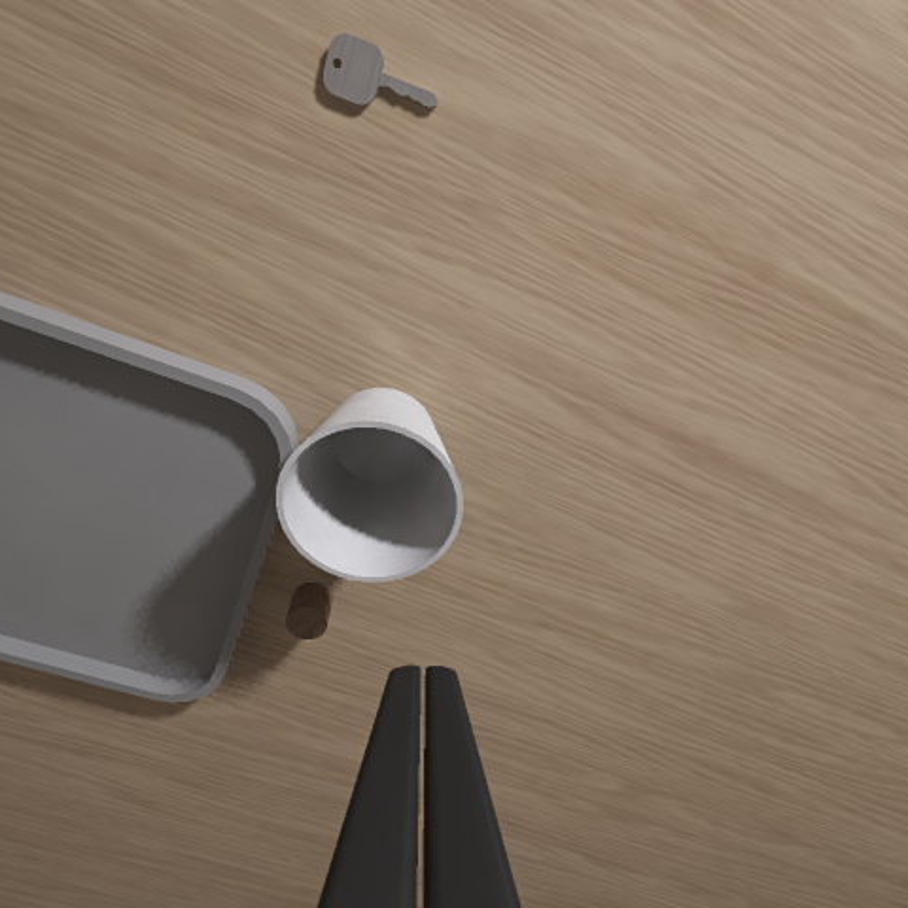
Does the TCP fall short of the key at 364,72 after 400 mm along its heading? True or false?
false
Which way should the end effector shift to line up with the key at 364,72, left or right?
left
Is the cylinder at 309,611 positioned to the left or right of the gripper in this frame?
left
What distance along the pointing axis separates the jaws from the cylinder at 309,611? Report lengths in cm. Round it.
20 cm
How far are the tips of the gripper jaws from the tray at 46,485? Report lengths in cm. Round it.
32 cm
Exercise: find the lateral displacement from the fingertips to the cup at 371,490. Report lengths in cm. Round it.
3 cm left
